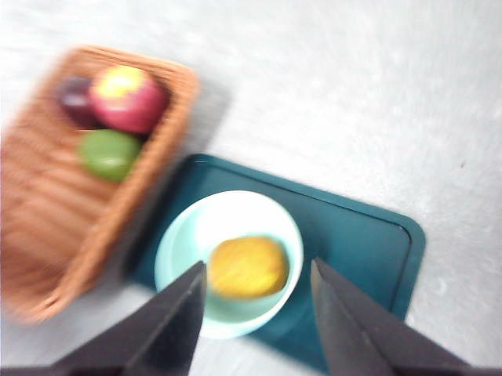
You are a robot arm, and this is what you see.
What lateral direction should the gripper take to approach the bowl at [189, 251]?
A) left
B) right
A)
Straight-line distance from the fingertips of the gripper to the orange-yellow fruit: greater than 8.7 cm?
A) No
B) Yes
B)
